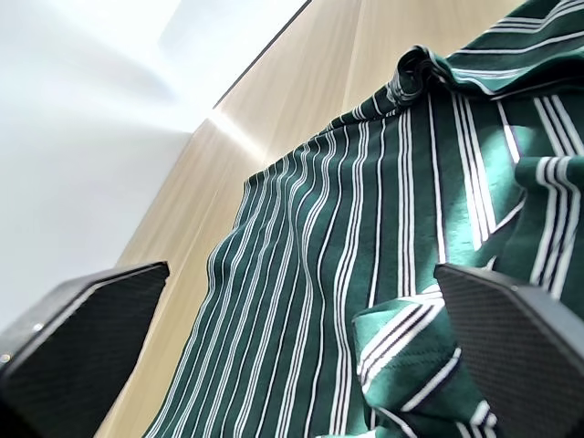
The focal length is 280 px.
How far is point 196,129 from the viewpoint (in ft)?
2.745

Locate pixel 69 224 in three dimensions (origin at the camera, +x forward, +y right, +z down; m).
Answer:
(0.631, -0.518, -0.030)

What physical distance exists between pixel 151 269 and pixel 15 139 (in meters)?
0.785

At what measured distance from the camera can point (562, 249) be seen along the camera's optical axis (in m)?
0.099

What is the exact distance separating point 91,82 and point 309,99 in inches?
27.14

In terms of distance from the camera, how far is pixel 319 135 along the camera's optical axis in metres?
0.271

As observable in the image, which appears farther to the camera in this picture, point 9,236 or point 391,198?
point 9,236

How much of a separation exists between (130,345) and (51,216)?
0.738 m

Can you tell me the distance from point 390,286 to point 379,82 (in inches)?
8.03

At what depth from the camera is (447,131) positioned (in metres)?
0.165

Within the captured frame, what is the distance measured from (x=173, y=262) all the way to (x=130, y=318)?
361 millimetres

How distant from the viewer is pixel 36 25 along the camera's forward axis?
25.09 inches

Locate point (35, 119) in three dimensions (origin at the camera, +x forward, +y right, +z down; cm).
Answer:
(61.4, -58.9, -26.6)

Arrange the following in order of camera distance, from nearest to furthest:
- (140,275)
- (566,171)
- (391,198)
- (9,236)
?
1. (140,275)
2. (566,171)
3. (391,198)
4. (9,236)

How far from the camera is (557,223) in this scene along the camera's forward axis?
4.10 inches

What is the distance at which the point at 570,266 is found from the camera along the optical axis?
3.75 inches

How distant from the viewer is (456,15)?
221 mm

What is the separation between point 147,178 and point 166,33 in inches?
15.94

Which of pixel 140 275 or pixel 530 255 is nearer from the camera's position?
pixel 140 275

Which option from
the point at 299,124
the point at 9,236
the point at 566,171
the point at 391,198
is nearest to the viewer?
the point at 566,171

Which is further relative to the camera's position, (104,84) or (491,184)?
(104,84)

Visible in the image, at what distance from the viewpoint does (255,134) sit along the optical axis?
1.418 feet

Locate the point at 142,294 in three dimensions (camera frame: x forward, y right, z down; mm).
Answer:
(78, -43, 16)
